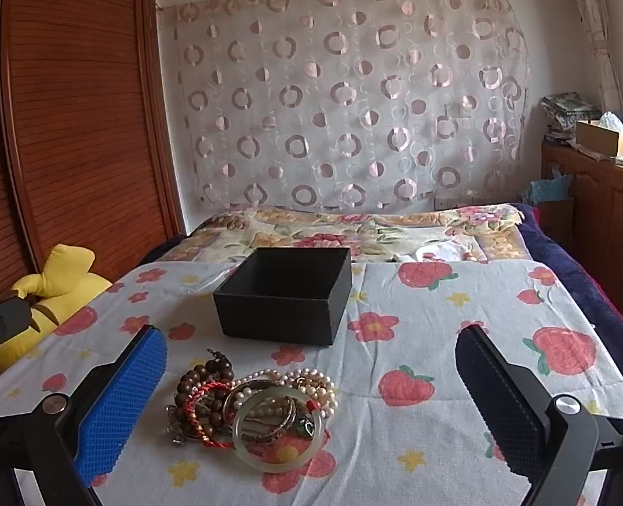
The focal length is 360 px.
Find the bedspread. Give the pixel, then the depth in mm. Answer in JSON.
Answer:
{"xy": [428, 418], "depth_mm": 254}

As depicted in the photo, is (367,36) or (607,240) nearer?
(607,240)

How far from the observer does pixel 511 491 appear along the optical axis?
17.4cm

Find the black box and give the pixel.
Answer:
(283, 295)

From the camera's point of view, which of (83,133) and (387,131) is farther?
(387,131)

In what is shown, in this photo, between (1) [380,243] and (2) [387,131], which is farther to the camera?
(2) [387,131]

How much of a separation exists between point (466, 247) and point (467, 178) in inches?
42.94

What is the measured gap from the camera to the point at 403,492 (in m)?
0.197

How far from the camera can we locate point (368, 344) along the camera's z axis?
1.171ft

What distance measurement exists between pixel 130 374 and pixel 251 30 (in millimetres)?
2364

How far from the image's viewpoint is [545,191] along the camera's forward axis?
1.578 m

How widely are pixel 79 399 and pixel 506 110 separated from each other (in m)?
2.331

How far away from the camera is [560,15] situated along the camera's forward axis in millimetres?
1485

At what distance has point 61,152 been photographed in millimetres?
861

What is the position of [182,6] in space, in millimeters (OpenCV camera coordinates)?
(-894, -1681, 1908)

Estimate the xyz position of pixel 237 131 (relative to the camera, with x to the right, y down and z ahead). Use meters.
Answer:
(-0.485, -0.791, 2.219)

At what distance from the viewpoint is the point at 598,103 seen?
4.944ft

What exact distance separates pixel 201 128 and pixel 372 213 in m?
1.283

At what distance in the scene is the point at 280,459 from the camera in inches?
9.33
